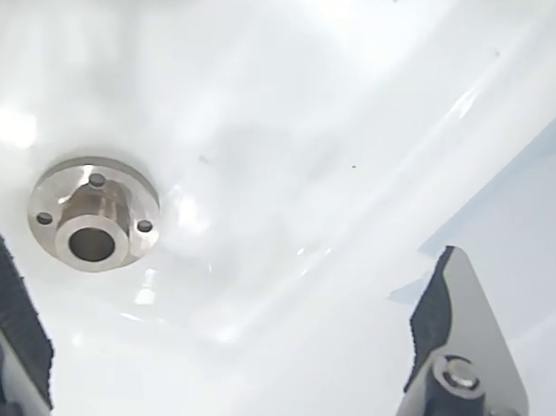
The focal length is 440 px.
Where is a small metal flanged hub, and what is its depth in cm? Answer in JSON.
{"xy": [92, 213], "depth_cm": 17.0}
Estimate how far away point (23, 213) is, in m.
0.193
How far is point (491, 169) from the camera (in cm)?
21.1
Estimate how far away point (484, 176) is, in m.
0.213
